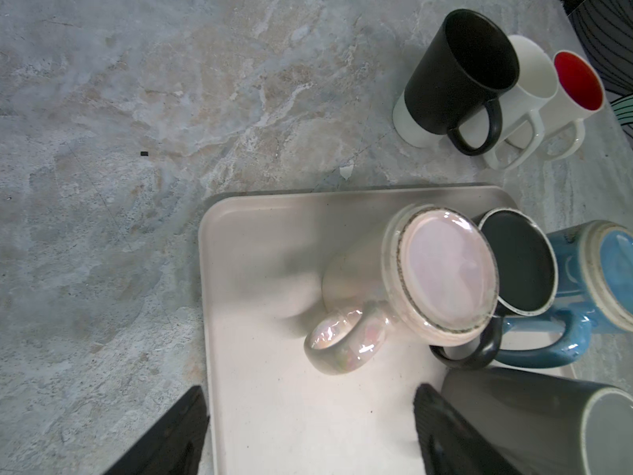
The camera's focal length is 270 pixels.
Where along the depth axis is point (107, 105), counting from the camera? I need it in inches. 9.8 in
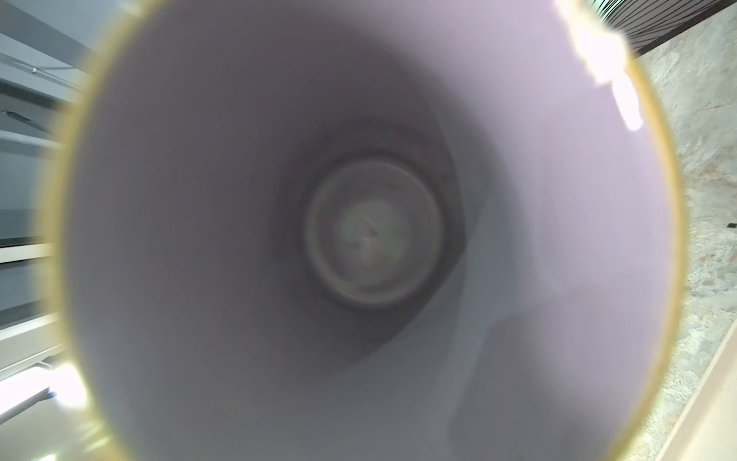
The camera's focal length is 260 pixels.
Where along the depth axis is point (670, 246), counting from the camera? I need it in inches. 1.4 in
